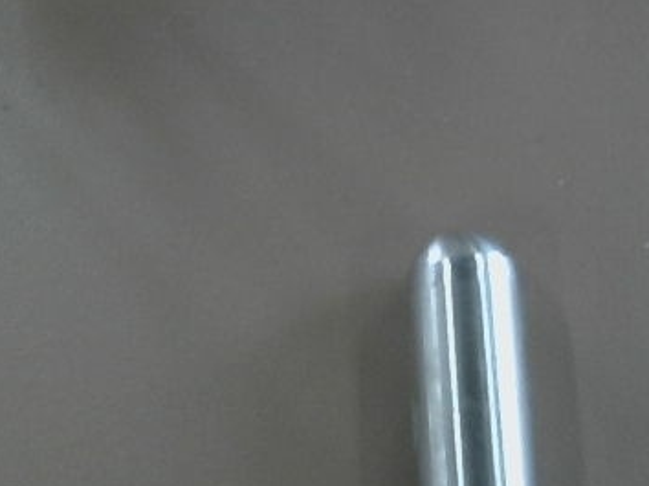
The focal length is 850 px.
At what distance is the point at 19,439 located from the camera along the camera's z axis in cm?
20.0

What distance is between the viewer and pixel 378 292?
0.19 m

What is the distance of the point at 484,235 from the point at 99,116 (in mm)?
98

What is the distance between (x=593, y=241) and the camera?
0.19 meters

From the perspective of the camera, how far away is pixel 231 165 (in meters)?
0.21

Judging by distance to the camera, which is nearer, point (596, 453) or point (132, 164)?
point (596, 453)

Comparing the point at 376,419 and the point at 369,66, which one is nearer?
the point at 376,419

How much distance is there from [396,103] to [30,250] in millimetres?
93

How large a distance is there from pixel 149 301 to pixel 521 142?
94mm

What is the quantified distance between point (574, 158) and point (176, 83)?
0.320 feet

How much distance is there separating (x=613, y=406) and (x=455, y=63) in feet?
0.29

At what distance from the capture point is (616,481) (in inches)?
6.88

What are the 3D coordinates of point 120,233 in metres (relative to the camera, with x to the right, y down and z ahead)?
(-0.048, -0.002, 0.208)

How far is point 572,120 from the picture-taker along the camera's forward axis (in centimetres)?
19.6

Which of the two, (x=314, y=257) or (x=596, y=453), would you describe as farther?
(x=314, y=257)

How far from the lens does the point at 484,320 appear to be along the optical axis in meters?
0.17

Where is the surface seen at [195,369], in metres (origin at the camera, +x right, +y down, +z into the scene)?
(-0.029, 0.029, 0.197)

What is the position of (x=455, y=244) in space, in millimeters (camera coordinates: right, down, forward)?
(28, 0, 179)

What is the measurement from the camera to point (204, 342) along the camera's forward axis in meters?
0.20

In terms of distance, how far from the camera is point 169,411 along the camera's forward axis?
0.20 meters

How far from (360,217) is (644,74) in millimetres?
75
